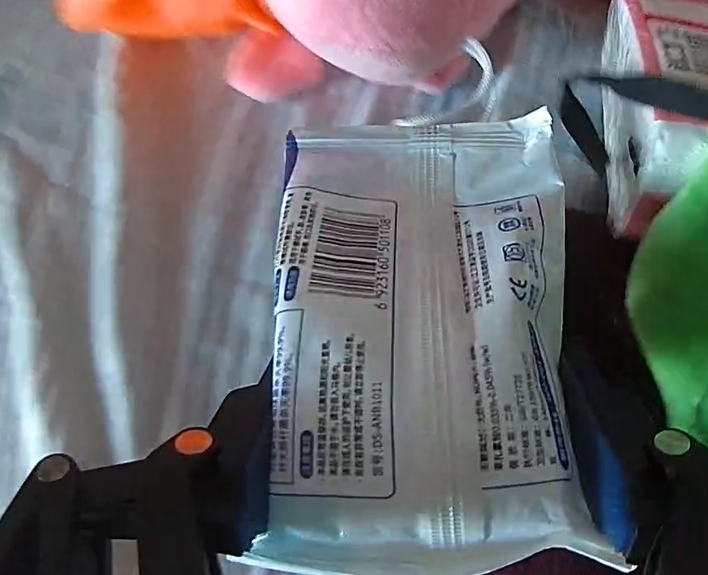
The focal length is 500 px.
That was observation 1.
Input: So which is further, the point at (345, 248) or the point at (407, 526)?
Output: point at (345, 248)
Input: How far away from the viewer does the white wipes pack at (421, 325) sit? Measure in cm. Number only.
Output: 10.3
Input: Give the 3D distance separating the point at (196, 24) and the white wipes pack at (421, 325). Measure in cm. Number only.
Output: 14.0
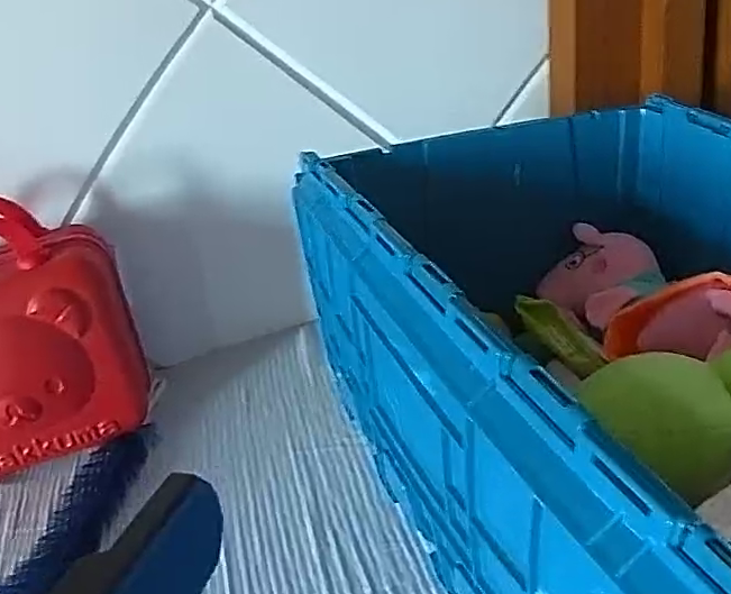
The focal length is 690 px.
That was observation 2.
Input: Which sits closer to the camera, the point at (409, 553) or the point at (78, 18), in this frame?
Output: point at (409, 553)
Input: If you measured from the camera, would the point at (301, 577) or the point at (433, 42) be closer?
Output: point at (301, 577)
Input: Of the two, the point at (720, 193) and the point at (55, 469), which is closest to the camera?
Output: point at (720, 193)
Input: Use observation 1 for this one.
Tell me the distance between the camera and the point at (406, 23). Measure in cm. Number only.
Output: 13.2
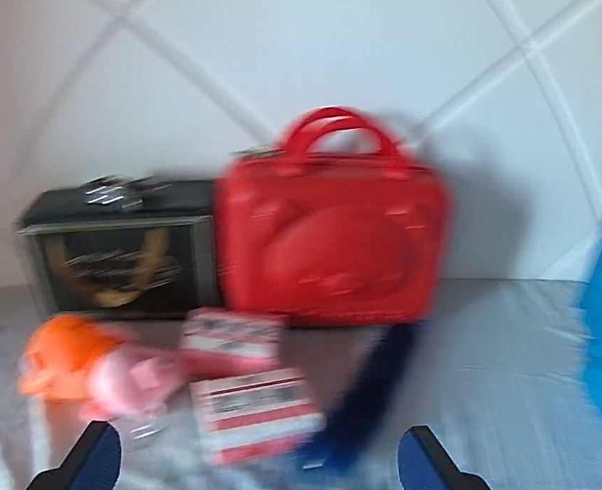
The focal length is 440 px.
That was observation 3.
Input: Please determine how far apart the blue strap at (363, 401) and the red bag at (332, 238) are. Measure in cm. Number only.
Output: 19.1
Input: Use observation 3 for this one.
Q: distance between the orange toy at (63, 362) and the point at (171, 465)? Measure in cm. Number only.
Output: 16.6
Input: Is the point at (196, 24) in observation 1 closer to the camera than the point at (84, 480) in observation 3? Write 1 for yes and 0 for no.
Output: 0
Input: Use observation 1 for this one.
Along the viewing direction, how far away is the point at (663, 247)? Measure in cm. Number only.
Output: 10.1
